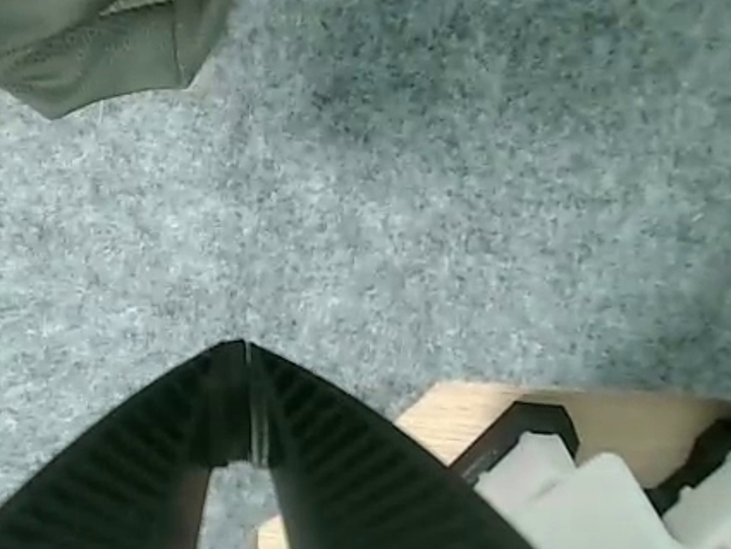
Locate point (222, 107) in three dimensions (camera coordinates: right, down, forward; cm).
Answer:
(-3.1, -3.6, 16.5)

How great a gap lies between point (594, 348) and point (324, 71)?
0.305ft

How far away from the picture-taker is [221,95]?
16.4 cm

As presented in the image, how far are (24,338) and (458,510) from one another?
0.132 metres

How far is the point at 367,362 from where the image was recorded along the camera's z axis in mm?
193

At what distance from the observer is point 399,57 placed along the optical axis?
0.536 feet

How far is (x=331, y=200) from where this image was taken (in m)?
0.176

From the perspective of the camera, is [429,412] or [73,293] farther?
[429,412]

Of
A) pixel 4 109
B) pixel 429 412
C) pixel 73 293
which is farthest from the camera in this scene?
pixel 429 412

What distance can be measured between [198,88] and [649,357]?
12.4 centimetres

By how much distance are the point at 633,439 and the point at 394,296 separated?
8.2 cm

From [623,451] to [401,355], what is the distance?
73mm

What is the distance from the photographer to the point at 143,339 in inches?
7.41

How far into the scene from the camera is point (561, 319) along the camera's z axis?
0.626ft

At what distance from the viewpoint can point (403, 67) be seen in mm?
164

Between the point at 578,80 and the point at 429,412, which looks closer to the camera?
the point at 578,80

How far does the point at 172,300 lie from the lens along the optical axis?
18.4 cm

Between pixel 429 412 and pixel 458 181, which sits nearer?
pixel 458 181

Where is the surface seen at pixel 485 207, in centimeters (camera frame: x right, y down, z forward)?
(2.7, -1.5, 17.9)

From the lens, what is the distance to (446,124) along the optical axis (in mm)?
170

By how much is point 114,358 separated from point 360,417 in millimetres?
99

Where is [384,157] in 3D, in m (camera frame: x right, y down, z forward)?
(0.004, -0.026, 0.172)

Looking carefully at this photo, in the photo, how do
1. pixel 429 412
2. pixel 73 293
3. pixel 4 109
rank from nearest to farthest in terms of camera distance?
pixel 4 109 < pixel 73 293 < pixel 429 412
